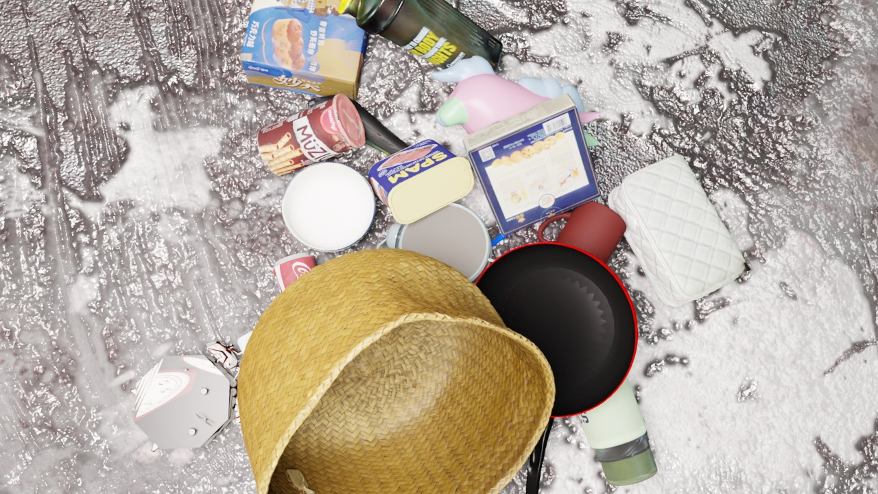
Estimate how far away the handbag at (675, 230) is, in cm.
87.1
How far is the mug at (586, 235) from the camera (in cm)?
85.8
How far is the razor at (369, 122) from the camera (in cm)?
86.5
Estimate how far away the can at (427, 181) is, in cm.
82.6
